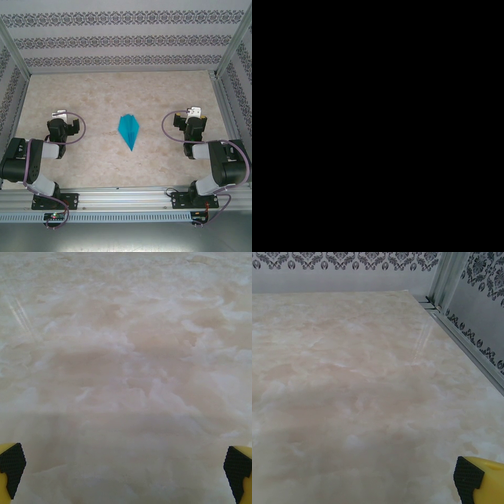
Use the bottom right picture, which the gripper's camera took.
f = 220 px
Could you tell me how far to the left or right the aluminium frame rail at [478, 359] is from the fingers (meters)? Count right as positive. 0.198
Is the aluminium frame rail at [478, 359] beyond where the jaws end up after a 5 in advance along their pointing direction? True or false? true
